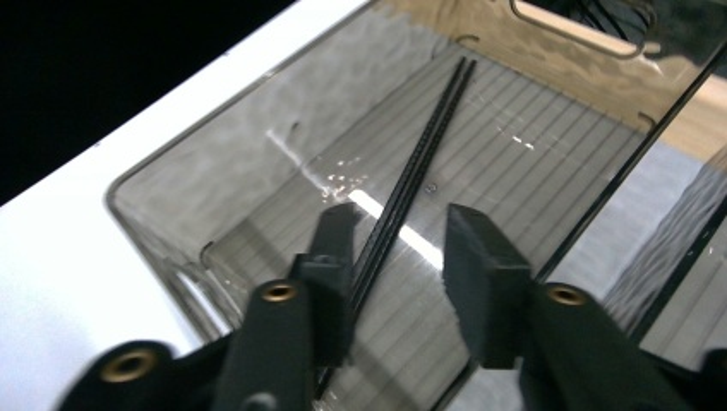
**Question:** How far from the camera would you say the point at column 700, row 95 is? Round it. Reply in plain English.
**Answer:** The camera is 19 cm from the point at column 700, row 95.

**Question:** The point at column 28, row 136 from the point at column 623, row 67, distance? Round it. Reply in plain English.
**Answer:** It's about 46 cm.

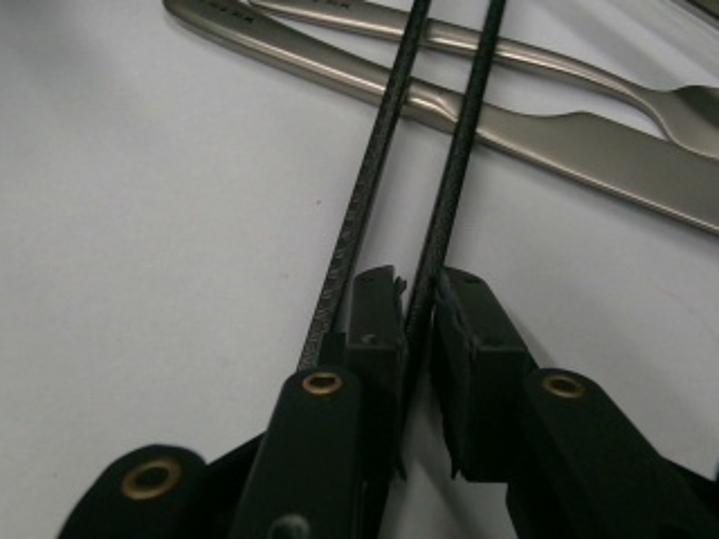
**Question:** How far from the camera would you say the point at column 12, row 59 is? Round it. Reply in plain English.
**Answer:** The camera is 16 cm from the point at column 12, row 59.

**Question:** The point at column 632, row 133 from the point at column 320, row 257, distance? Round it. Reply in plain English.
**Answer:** It's about 9 cm.

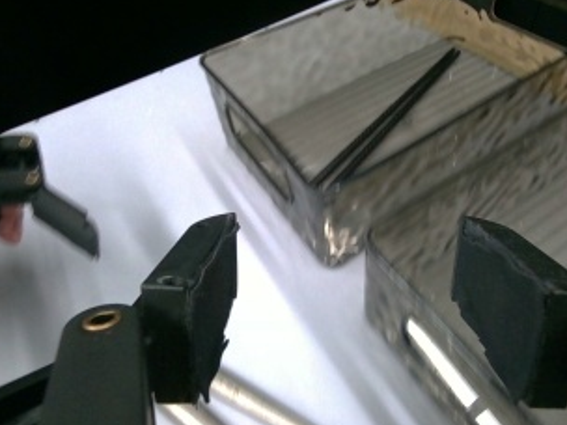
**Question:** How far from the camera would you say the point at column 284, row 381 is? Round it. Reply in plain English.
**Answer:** The camera is 21 cm from the point at column 284, row 381.

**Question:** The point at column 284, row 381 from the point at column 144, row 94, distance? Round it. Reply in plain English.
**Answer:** It's about 31 cm.

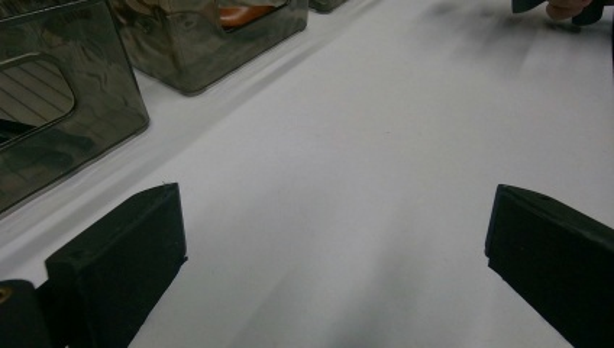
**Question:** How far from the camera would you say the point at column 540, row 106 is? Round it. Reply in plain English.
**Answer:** The camera is 24 cm from the point at column 540, row 106.

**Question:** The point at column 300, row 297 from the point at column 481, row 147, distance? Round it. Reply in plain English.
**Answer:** It's about 15 cm.

